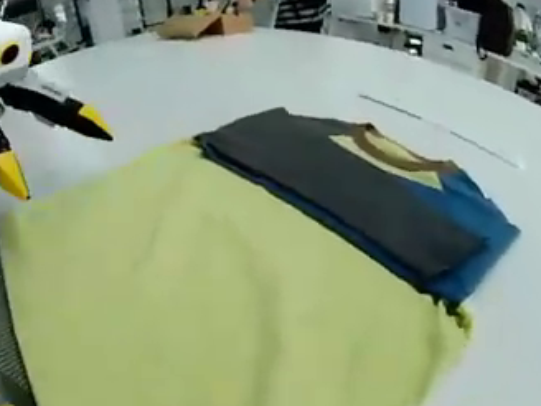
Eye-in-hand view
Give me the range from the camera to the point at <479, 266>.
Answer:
roughly 24.2 centimetres
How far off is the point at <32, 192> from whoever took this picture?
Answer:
roughly 34.2 centimetres
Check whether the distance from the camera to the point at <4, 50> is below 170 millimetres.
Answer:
no
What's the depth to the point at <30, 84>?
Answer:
roughly 28.1 centimetres
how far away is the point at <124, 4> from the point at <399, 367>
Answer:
roughly 634.6 centimetres
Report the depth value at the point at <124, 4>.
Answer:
roughly 488.2 centimetres
